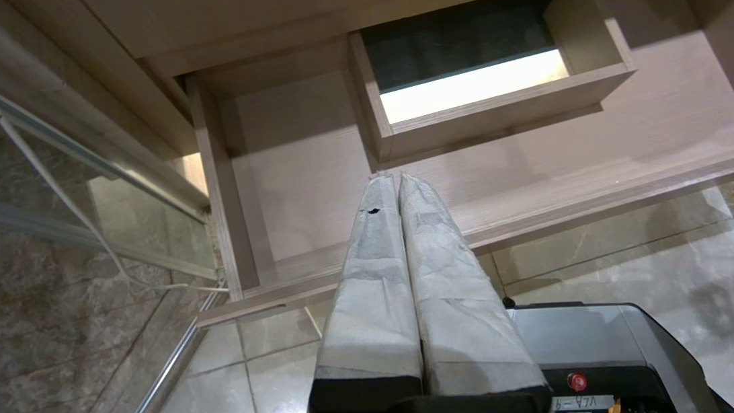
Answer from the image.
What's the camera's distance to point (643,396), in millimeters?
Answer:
Looks like 670 mm.
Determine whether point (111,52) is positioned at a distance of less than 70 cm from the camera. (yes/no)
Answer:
yes
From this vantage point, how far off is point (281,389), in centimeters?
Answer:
Approximately 89 cm.
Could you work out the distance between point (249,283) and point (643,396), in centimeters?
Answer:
Straight line: 61 cm.
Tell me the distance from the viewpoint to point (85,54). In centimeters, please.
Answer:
Depth: 50 cm.
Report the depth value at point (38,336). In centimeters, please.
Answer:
It's about 87 cm away.
